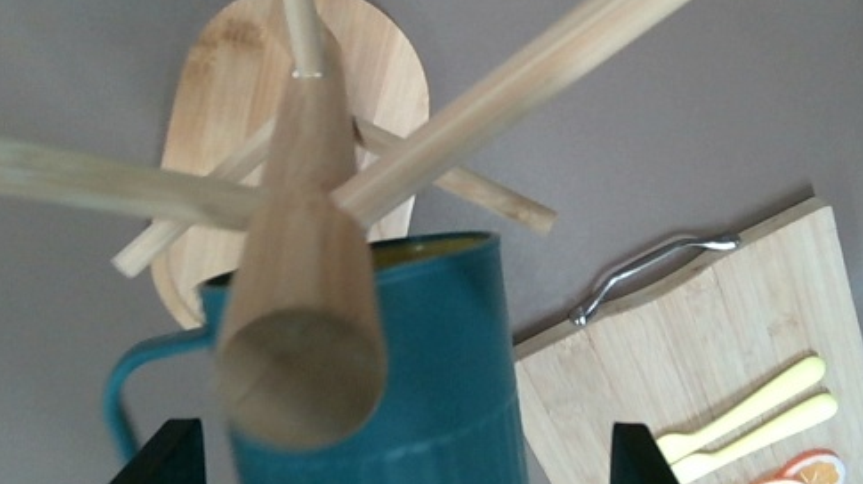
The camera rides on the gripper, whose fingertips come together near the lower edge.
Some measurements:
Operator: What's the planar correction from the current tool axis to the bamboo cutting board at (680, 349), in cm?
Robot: Move the gripper 16.0 centimeters to the right and 5.9 centimeters down.
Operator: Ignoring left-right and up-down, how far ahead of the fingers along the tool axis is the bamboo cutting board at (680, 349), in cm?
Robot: Still 28.2 centimeters.
